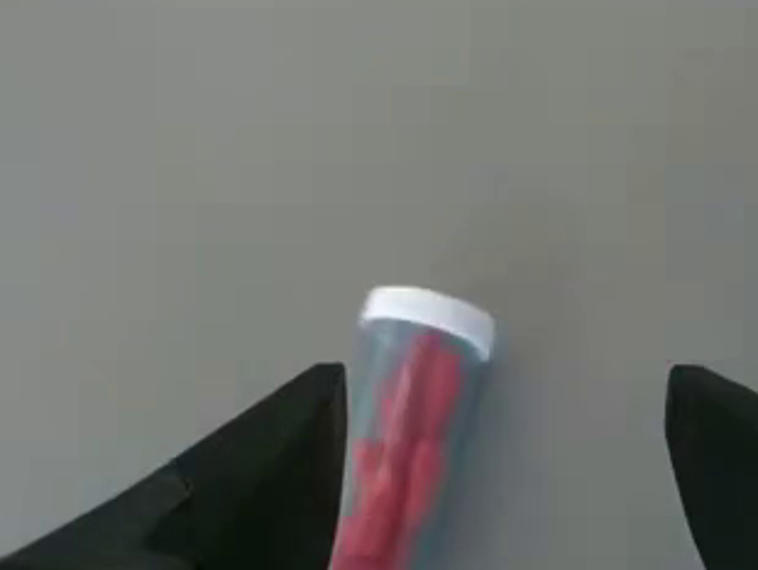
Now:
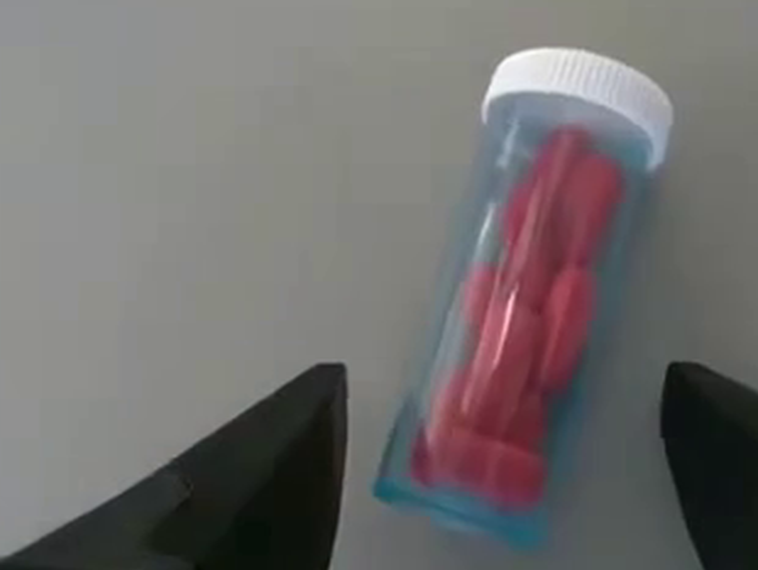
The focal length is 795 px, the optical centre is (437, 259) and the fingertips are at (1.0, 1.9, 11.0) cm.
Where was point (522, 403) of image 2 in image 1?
[391, 538]
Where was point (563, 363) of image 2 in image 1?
[420, 509]
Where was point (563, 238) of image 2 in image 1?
[419, 420]
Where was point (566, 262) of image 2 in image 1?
[421, 438]
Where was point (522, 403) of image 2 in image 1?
[391, 538]
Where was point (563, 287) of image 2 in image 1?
[420, 456]
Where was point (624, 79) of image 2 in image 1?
[461, 312]
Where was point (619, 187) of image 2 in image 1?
[458, 383]
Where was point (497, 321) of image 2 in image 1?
[383, 486]
